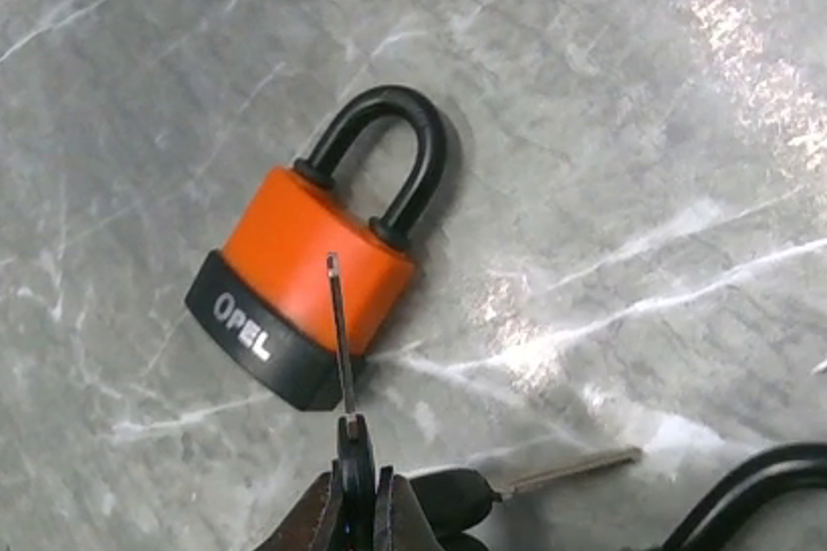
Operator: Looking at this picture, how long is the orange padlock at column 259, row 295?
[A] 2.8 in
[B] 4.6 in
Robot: A
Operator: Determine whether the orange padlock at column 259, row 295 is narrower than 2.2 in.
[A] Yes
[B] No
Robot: A
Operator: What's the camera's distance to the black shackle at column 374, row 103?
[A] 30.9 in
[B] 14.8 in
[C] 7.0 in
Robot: C
